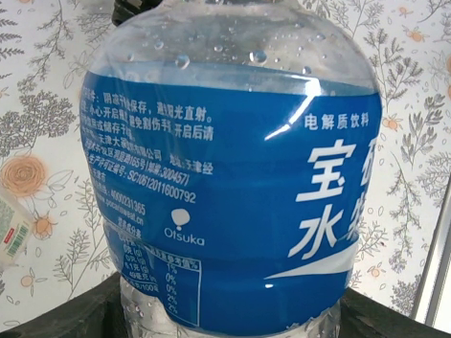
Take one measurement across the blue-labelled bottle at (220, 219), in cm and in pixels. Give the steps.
Physical size ≈ 5.4 cm
Endpoints: (103, 219), (359, 219)
Apparent size = 359 − 103 = 256 px
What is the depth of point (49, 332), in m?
0.077
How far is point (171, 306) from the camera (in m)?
0.077
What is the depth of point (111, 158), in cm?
7.0
